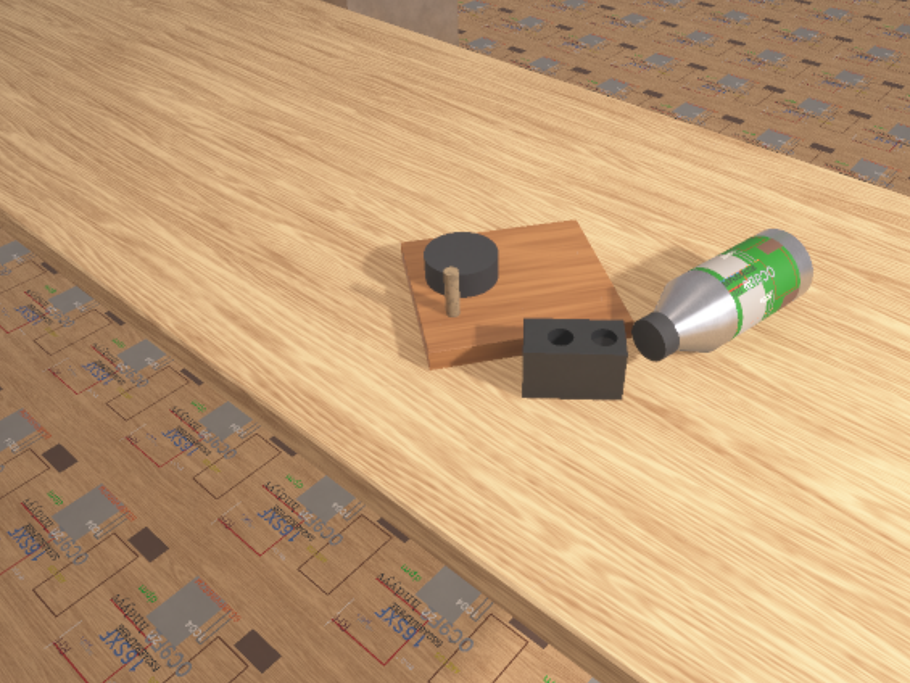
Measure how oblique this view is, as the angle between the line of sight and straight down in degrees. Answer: 49
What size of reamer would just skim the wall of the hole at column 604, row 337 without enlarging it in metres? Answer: 0.017
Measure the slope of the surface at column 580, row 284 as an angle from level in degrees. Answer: 0
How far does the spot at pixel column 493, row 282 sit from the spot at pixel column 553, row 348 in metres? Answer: 0.104
